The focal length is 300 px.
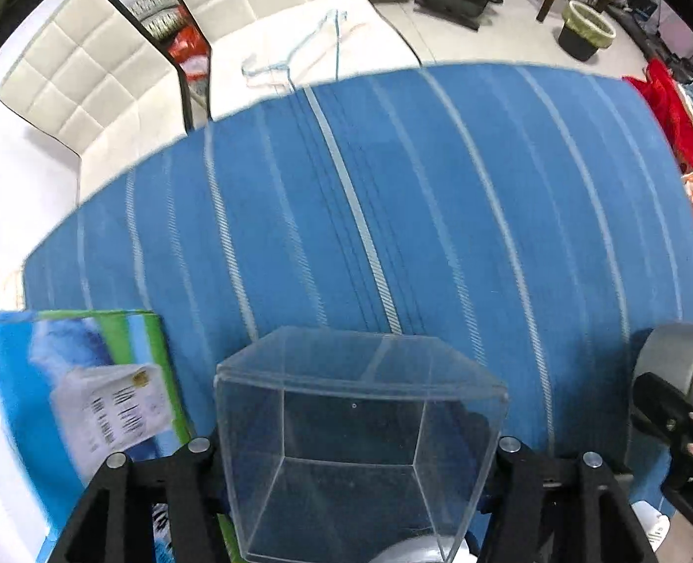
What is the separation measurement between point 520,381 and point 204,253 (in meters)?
0.184

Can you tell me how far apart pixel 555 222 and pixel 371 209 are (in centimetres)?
10.2

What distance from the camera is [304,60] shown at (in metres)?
0.486

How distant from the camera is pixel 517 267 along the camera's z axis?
137mm

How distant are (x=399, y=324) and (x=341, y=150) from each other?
9.5 centimetres

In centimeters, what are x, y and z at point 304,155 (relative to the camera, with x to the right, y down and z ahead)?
(-2.3, -6.9, 15.4)

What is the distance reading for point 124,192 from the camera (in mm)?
170

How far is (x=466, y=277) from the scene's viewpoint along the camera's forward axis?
14.0cm

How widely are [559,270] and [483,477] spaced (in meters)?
0.121

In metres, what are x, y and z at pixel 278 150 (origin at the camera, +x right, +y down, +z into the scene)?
(-0.038, -0.074, 0.156)

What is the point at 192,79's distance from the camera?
1.819 feet

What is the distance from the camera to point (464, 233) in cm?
14.2

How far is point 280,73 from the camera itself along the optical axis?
48.9 centimetres

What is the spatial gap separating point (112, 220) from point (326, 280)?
0.169m

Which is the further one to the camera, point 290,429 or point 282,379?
point 290,429

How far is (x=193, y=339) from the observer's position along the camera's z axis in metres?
0.155

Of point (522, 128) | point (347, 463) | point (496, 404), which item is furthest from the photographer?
point (522, 128)

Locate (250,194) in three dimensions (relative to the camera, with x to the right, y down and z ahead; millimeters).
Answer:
(-52, -49, 156)

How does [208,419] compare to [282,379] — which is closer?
[282,379]

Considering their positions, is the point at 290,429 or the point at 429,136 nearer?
the point at 290,429

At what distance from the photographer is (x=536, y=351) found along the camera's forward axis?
0.133m

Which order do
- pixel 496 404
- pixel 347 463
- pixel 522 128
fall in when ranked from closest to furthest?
1. pixel 496 404
2. pixel 347 463
3. pixel 522 128

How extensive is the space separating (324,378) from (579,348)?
0.148m
